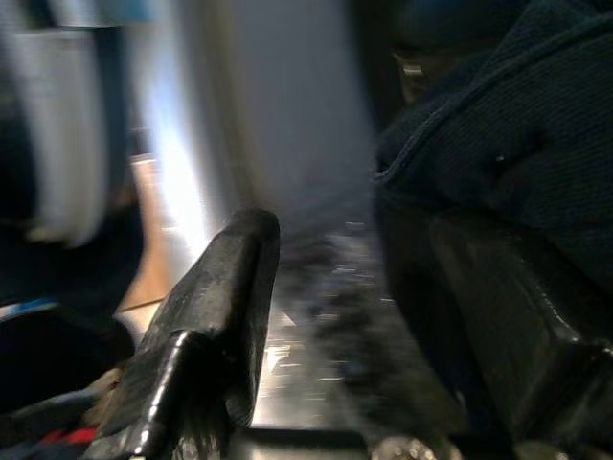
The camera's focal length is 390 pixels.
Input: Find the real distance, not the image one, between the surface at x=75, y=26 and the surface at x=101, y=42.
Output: Roughly 1.4 centimeters in a straight line.
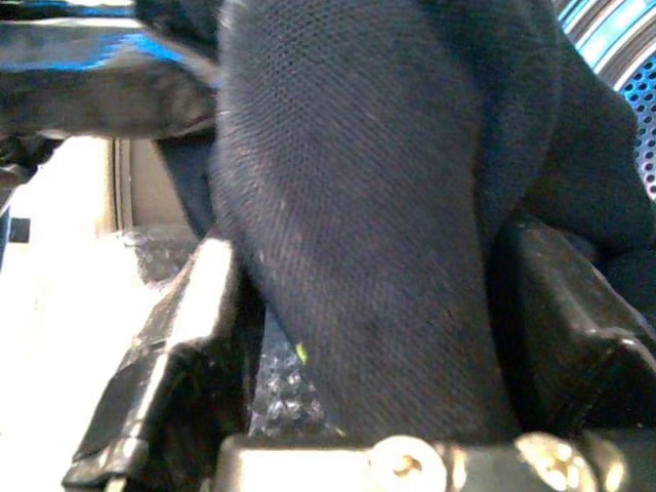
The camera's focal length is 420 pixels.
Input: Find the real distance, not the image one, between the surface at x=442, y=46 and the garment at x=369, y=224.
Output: Roughly 3.0 centimeters in a straight line.
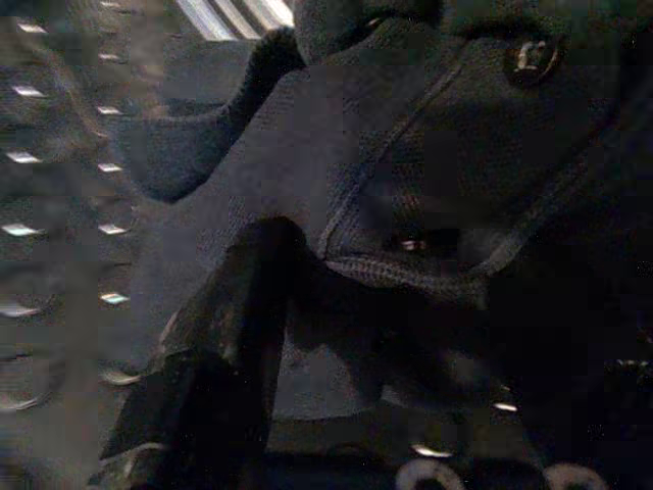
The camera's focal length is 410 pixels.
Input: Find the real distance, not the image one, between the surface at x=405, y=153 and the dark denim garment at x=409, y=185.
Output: Roughly 0.6 centimeters in a straight line.
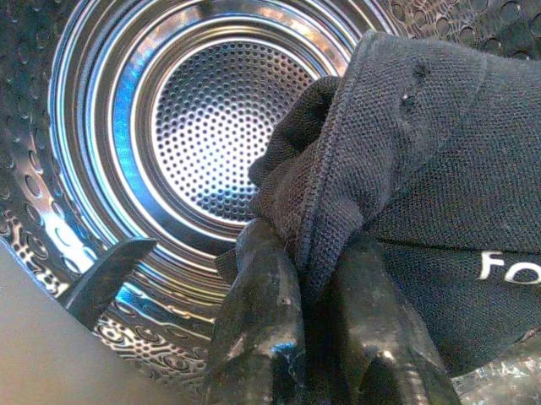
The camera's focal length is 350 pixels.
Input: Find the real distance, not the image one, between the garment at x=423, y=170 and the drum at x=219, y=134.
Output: Roughly 54.2 centimeters in a straight line.
